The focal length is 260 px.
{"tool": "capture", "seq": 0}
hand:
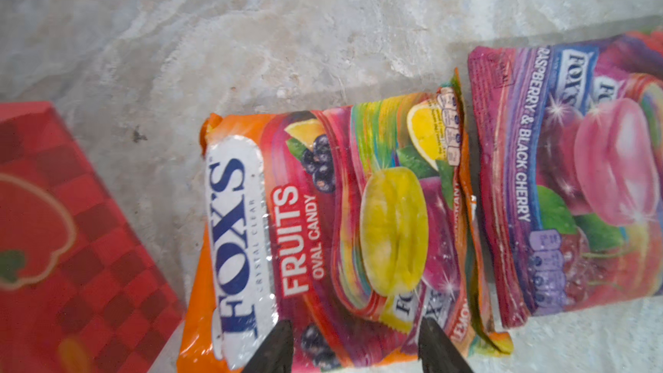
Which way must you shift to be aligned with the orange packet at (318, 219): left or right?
left

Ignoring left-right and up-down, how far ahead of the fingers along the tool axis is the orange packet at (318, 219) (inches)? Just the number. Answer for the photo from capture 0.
1.4

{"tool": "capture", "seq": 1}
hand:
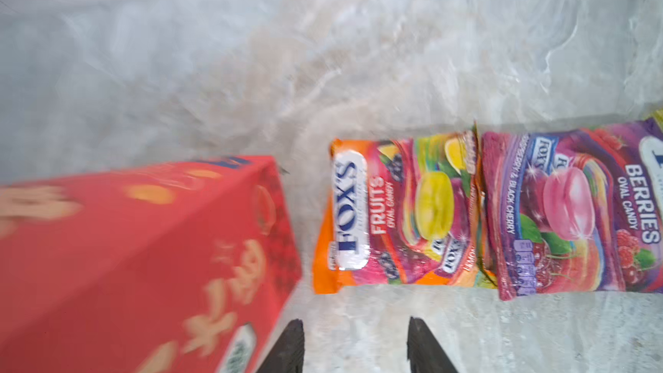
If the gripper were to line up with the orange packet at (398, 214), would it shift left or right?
right

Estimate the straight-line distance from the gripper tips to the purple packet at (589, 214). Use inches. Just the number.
7.8

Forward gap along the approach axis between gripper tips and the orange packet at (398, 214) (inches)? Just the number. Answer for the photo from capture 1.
4.6

